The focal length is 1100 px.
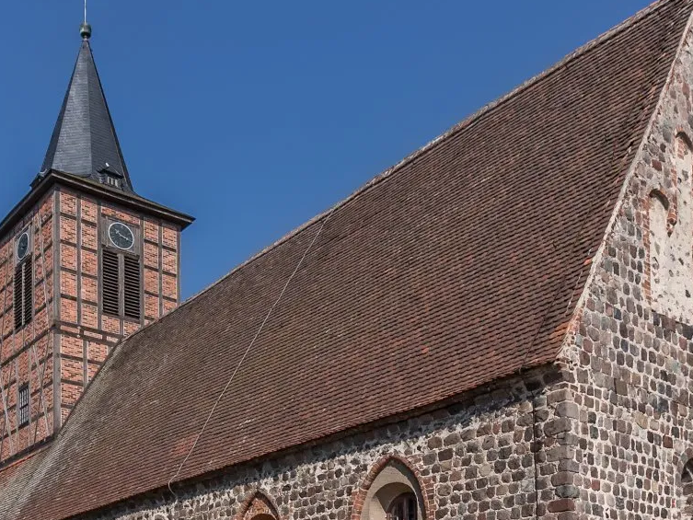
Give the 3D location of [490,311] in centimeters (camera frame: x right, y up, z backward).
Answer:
(213, -79, -1677)

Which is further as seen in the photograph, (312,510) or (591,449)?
(312,510)

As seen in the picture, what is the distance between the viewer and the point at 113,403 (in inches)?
1166

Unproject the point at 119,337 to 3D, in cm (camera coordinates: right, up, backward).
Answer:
(-747, -255, -3557)

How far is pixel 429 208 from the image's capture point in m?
21.1

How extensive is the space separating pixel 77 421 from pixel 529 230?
18.5 metres

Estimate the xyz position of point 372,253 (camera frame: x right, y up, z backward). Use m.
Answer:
(0.47, 0.10, -21.75)

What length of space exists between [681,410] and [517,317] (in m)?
2.93

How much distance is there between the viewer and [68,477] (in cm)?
2741

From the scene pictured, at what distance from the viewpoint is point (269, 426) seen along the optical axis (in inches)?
779

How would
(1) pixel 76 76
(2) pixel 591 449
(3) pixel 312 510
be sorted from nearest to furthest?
1. (2) pixel 591 449
2. (3) pixel 312 510
3. (1) pixel 76 76

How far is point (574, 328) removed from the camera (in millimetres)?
14995

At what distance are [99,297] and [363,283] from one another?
1681 centimetres

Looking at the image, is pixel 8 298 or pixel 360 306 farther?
pixel 8 298

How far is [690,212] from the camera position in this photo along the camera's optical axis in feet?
58.8

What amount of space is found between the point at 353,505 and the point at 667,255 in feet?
20.1

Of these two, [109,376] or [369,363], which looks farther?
[109,376]

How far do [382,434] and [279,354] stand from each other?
17.3ft

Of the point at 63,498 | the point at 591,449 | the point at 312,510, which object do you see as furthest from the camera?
the point at 63,498

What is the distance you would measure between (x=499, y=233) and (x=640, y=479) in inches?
188

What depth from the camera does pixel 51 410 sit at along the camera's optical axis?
110 ft

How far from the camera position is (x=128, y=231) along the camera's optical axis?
121 feet

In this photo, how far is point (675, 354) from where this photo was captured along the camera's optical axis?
16.8 metres
